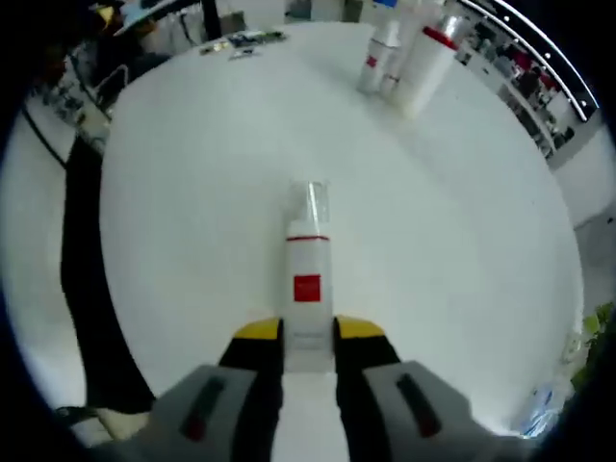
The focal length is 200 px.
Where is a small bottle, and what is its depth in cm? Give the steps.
Location: (309, 312)
Edge pixels: (285, 277), (330, 277)
Size in pixels = 330 − 285 = 45 px
Physical size ≈ 2.5 cm
Distance from the camera = focal length × physical size ÷ size in pixels = 200 × 2.5 ÷ 45 = 11.1 cm
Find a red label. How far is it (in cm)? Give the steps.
Location: (306, 286)
Edge pixels: (294, 288), (320, 288)
Size in pixels = 320 − 294 = 26 px
Physical size ≈ 1.4 cm
Distance from the camera = focal length × physical size ÷ size in pixels = 200 × 1.4 ÷ 26 = 10.8 cm
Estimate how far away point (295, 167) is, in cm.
17.1
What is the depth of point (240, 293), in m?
0.135
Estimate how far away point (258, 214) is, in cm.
15.5
